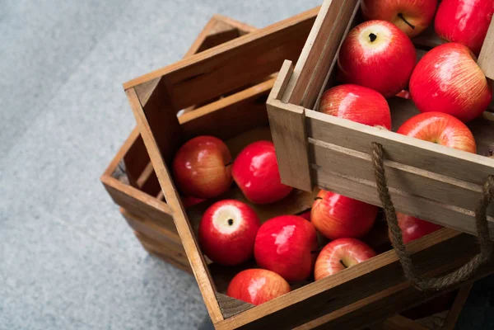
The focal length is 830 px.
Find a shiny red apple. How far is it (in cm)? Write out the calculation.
Pixel: (450, 82)
Edges: (417, 63), (488, 105)
Span in the image = √((488 − 417)² + (105 − 63)²) = 82 px
Real span ≈ 7.9 cm
Distance from the camera = focal length × real span / span in the image = 830 × 7.9 / 82 = 80.0 cm
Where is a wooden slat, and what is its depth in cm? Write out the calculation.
Pixel: (177, 209)
Edges: (131, 88), (218, 321)
Span in the image = √((218 − 131)² + (321 − 88)²) = 249 px
Real span ≈ 25.3 cm
Distance from the camera = focal length × real span / span in the image = 830 × 25.3 / 249 = 84.3 cm
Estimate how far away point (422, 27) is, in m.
0.876
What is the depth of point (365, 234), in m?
0.914
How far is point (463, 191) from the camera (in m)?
0.720
